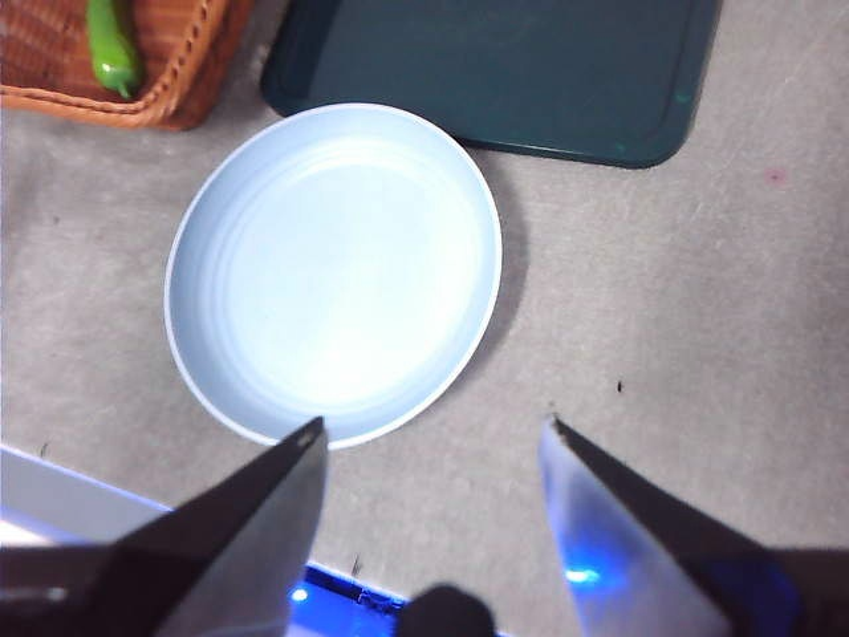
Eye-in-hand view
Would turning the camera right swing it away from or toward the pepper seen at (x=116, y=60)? Away from
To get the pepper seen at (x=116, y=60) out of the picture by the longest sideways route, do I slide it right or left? Right
